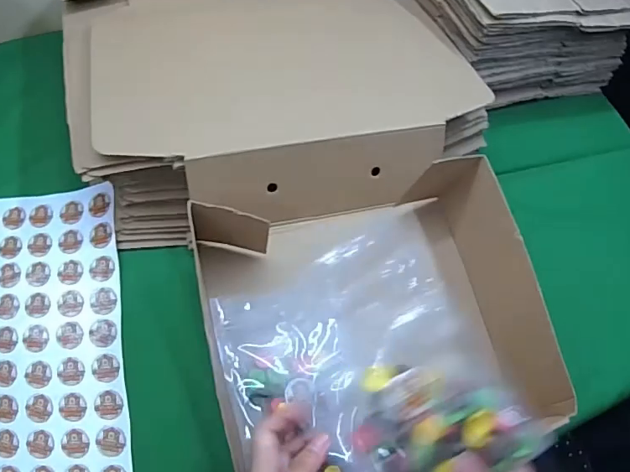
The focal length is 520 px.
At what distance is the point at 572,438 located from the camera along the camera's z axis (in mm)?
1210

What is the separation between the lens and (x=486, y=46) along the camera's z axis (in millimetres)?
653

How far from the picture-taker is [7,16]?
0.652 meters

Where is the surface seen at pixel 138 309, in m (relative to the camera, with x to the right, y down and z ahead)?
(-0.186, 0.079, 0.520)

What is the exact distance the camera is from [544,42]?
698 millimetres

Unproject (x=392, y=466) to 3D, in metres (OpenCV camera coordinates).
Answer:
(0.059, 0.167, 0.345)

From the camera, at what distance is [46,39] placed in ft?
2.235

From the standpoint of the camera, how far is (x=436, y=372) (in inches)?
14.14

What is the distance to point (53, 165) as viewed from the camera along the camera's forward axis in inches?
23.31

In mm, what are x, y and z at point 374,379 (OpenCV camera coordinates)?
(44, 104, 361)

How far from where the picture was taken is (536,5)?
0.643 metres

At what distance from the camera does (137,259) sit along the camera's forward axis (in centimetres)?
53.9
